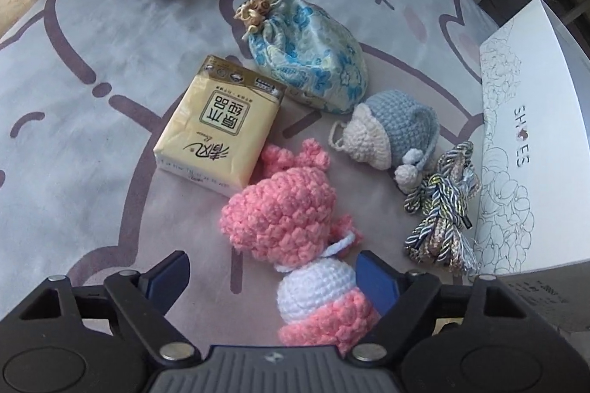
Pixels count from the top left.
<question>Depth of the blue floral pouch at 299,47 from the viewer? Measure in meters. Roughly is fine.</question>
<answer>Around 0.21 m.</answer>
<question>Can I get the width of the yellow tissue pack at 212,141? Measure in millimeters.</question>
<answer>Around 52 mm.</answer>
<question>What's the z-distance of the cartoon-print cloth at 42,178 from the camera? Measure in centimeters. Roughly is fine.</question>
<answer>Around 16 cm.</answer>
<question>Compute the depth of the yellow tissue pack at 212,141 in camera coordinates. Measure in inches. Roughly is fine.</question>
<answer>Around 7 in.</answer>
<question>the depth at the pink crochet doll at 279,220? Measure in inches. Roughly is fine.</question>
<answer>Around 6 in.</answer>
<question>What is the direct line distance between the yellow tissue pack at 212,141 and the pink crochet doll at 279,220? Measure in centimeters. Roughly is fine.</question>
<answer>Around 6 cm.</answer>
